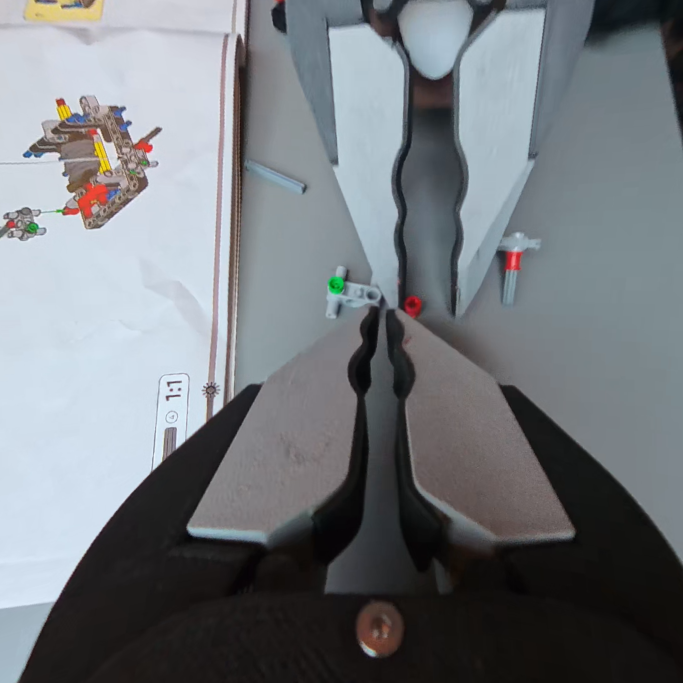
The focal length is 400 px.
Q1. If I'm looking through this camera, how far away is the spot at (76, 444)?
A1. Approx. 15.9 centimetres

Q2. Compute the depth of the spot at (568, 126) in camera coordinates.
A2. Approx. 21.8 centimetres

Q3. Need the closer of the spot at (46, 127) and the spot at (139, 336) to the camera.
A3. The spot at (139, 336)

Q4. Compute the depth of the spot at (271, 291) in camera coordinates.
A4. Approx. 18.4 centimetres

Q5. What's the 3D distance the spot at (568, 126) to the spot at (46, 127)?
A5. Approx. 26.8 centimetres

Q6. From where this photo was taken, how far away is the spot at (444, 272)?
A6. Approx. 18.5 centimetres

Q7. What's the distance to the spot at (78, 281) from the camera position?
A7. Approx. 18.1 centimetres

